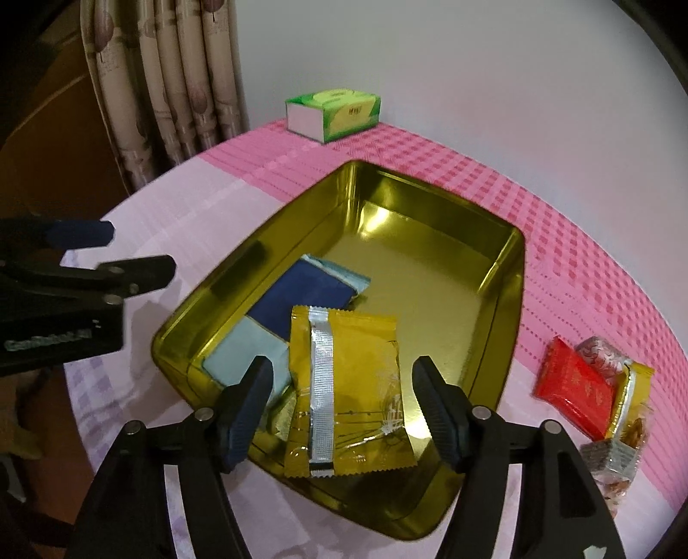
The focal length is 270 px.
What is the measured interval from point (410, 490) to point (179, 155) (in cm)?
87.8

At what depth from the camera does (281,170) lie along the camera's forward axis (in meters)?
0.30

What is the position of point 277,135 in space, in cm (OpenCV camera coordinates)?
(-10.4, -25.1, 36.7)

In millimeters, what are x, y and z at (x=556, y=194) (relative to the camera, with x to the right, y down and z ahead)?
(325, -147, 284)

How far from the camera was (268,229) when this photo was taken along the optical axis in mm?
173

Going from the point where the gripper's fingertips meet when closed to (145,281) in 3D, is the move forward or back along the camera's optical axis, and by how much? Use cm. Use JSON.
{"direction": "back", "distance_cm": 3.1}

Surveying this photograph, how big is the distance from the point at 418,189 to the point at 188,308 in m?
0.20

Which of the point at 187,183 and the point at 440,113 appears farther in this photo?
the point at 440,113

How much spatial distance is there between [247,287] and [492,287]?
199 mm

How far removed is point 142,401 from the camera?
0.14m

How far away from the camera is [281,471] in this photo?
3.87 inches

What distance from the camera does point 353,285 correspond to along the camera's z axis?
0.19 meters

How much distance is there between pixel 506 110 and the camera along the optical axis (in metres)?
0.26

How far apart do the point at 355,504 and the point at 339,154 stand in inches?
14.68

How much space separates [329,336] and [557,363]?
0.18 metres

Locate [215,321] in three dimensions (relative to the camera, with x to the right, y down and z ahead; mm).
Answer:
(-84, 20, 160)

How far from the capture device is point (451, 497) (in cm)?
8.3

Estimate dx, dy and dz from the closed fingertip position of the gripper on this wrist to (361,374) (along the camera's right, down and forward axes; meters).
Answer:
(0.009, 0.009, 0.011)

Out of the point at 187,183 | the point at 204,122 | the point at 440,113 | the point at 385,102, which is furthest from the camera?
the point at 204,122

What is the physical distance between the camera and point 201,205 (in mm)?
261

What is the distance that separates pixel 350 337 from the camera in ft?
0.50

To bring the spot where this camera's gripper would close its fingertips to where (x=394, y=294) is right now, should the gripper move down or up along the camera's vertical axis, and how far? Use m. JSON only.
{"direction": "up", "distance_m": 0.034}

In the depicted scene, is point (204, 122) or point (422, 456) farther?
point (204, 122)

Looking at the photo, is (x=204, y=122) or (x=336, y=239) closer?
(x=336, y=239)

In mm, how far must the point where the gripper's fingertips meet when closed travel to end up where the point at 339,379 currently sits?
12

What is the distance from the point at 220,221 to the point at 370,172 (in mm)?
156

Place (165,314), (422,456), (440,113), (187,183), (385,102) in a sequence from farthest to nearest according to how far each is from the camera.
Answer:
(385,102) > (440,113) > (187,183) > (165,314) > (422,456)
